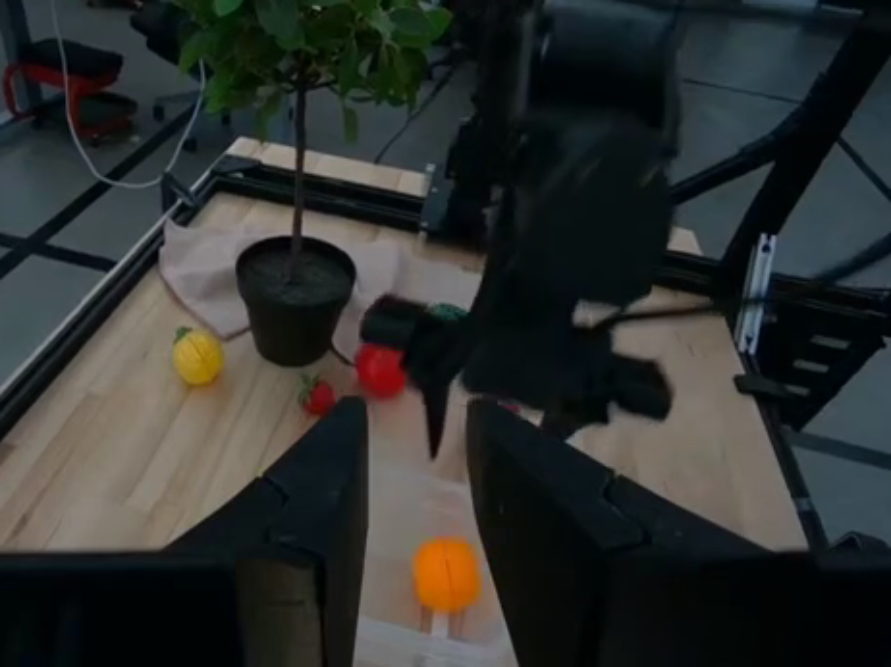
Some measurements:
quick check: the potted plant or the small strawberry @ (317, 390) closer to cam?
Between the small strawberry @ (317, 390) and the potted plant, the nearer to the camera turns out to be the potted plant.

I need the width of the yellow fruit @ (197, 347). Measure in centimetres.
To fit around the yellow fruit @ (197, 347), the fingers should spread 4.8 cm.

